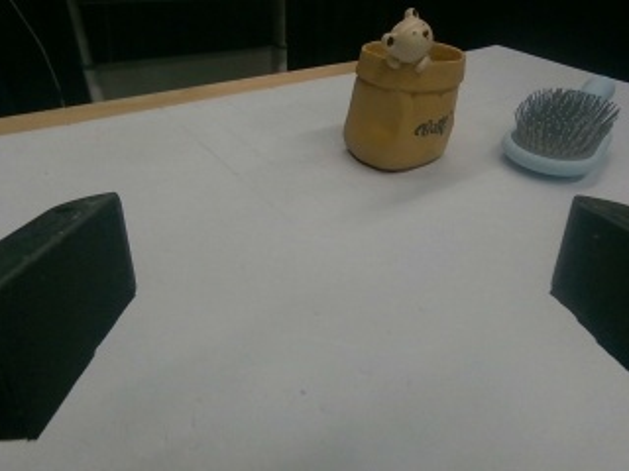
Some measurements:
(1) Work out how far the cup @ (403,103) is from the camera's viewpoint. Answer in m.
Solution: The cup @ (403,103) sits about 0.29 m away.
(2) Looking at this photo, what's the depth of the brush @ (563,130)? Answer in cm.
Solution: Approximately 32 cm.
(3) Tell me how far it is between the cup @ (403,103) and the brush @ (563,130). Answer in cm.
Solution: Around 13 cm.
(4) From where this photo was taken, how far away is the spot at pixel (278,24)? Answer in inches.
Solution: I'd say 69 in.
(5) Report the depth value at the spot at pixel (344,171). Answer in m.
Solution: It's 0.32 m away.
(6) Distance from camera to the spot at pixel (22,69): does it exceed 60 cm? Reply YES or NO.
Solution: YES
